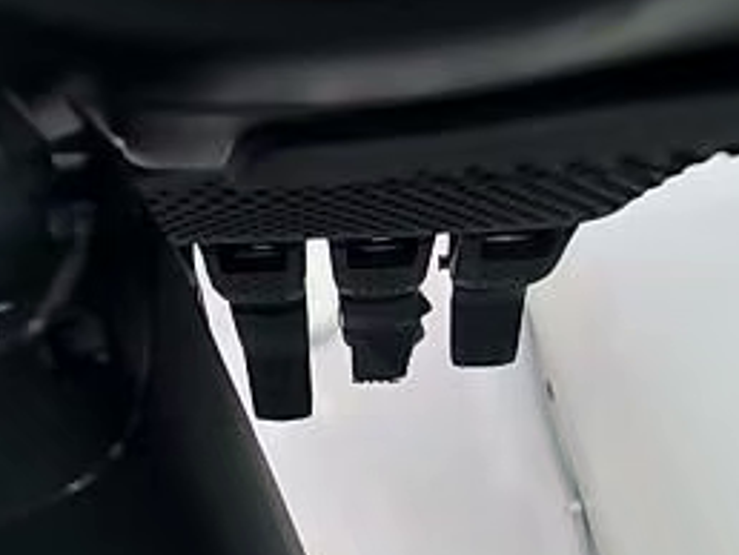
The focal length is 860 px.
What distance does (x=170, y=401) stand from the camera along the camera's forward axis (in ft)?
0.196

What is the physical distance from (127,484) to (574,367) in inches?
22.06

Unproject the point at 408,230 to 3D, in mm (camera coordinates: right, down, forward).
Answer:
(3, -4, 87)

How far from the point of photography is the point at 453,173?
0.068m

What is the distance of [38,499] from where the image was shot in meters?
0.055

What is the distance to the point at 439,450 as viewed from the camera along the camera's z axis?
0.632 metres

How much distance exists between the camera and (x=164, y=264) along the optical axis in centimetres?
6.2

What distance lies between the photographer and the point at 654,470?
447 millimetres

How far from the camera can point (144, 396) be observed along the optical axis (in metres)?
0.058

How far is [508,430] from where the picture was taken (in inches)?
24.76

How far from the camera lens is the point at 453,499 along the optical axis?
24.17 inches

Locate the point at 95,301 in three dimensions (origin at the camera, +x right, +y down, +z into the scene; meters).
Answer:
(-0.018, 0.001, 0.056)

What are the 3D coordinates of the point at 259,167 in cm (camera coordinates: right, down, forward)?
(-0.7, -0.7, 5.9)
